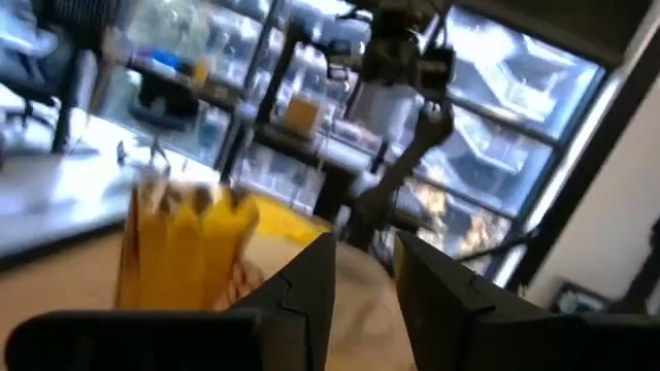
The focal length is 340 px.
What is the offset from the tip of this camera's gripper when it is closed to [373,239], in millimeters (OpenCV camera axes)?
(87, 102, 688)

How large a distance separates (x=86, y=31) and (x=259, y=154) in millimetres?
2415

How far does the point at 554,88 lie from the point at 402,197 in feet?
8.337

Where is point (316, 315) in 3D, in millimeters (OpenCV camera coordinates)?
(-3, 26, 67)

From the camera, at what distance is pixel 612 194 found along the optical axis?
2658mm

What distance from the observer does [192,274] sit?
8.88 inches

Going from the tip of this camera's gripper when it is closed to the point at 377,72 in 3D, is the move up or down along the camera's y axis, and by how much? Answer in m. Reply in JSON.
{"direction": "up", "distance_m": 0.181}

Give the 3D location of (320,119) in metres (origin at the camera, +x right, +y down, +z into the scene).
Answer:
(-0.052, -0.281, 1.346)

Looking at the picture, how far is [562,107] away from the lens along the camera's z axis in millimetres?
2980

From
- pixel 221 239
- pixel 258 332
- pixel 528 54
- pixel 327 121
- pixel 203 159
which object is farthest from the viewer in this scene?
pixel 203 159

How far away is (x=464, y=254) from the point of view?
0.774 metres

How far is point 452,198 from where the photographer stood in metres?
3.291

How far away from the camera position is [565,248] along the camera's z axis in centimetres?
282.2

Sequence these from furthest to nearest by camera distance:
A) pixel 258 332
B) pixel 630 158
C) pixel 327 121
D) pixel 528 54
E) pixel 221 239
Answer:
pixel 528 54 > pixel 630 158 > pixel 327 121 > pixel 221 239 > pixel 258 332

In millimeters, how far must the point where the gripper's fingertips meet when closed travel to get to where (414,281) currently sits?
28

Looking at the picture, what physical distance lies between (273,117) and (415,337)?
1286 millimetres

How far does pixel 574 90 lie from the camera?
2933 mm

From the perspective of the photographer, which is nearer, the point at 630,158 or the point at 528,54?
the point at 630,158

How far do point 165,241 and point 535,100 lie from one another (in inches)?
137.89

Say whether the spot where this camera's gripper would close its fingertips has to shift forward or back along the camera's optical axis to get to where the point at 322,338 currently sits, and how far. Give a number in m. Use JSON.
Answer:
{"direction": "back", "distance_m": 0.032}

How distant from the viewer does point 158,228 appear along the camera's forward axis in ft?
0.671

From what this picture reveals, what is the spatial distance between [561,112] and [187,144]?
3.694 m

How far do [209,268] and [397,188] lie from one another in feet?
1.927

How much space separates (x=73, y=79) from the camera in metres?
2.689

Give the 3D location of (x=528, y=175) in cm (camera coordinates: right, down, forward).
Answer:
(185.4, -12.5, 315.1)

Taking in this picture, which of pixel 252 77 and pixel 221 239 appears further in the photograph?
pixel 252 77

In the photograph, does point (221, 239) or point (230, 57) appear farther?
point (230, 57)
